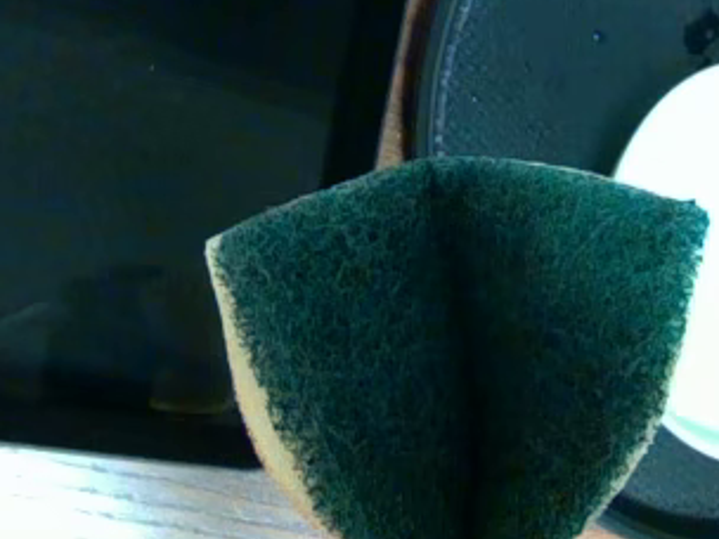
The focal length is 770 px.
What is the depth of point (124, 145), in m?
0.267
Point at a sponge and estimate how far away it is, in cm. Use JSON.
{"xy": [457, 296], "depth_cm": 9.2}
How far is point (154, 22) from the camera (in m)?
0.271
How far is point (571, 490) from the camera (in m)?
0.079
